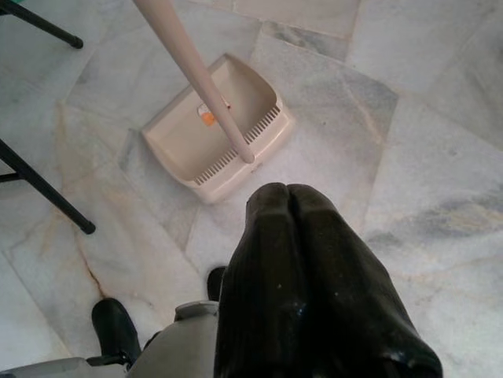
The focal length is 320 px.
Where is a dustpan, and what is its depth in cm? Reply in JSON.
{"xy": [229, 121], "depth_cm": 34.8}
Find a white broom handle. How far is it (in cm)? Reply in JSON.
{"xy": [159, 13], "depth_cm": 17.5}
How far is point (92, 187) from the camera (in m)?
0.678
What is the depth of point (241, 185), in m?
0.643
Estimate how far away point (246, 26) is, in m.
0.694
